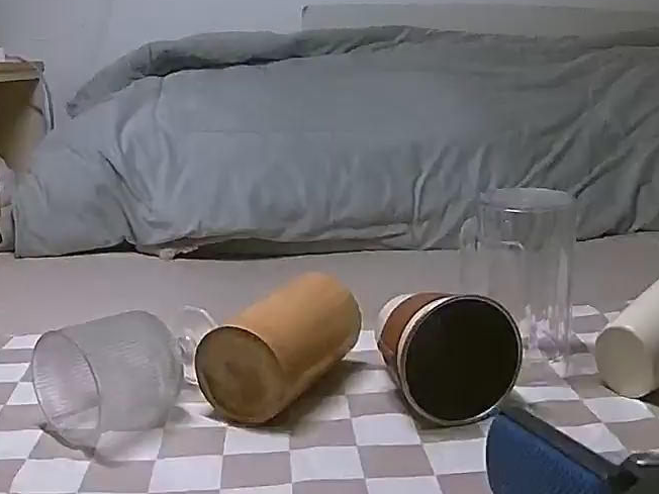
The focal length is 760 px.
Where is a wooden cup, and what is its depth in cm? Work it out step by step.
Location: (270, 355)
Edge pixels: (253, 304), (306, 390)
Apparent span = √((306 - 253)² + (390 - 304)²) = 101 px
Real span ≈ 6.7 cm
Depth = focal length · real span / apparent span = 760 · 6.7 / 101 = 50.4 cm
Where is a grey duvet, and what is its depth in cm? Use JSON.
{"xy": [332, 135], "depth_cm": 125.0}
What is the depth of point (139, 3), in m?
1.557
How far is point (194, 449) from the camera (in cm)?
45.4
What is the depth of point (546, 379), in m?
0.507
